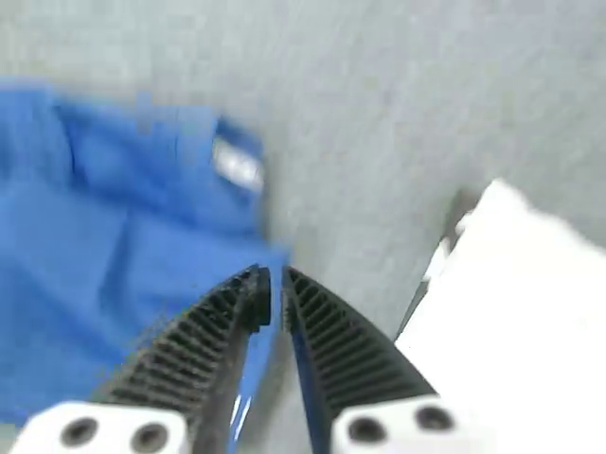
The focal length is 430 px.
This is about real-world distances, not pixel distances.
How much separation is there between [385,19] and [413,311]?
167 mm

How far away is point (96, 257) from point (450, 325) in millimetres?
195

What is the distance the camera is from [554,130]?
0.836 feet

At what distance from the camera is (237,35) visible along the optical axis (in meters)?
0.237

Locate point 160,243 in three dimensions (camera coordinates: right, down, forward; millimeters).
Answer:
(-74, 11, 234)

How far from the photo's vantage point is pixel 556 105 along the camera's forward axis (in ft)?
0.832

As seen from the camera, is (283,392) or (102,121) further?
(283,392)

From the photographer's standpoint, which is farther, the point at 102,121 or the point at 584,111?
the point at 584,111

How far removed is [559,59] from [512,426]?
0.213 metres

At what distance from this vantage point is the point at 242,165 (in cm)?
24.3

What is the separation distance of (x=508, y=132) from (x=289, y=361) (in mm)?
185

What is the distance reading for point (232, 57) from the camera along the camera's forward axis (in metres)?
0.238

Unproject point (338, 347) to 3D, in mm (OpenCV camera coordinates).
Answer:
(9, 29, 99)

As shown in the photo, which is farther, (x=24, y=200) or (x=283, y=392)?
(x=283, y=392)

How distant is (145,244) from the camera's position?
23.4cm

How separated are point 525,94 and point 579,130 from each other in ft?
0.132

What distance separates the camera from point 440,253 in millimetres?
245

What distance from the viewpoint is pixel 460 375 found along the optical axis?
23.9 cm

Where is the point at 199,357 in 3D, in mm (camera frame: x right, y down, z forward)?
(-21, 29, 93)

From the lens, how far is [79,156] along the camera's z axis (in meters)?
0.221

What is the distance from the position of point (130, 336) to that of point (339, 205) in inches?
5.35
